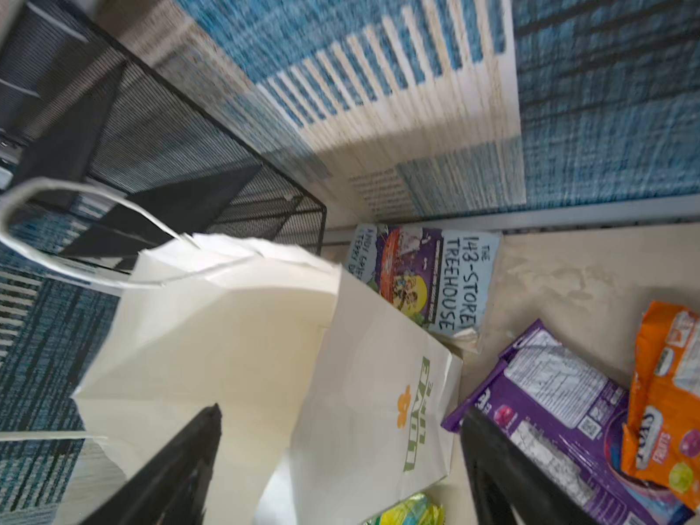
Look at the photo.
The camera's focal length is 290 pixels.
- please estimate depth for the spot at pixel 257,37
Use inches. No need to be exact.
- 9 in
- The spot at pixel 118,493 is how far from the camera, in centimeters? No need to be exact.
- 6 cm
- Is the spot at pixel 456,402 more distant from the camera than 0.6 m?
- no
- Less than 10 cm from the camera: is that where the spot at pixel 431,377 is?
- no
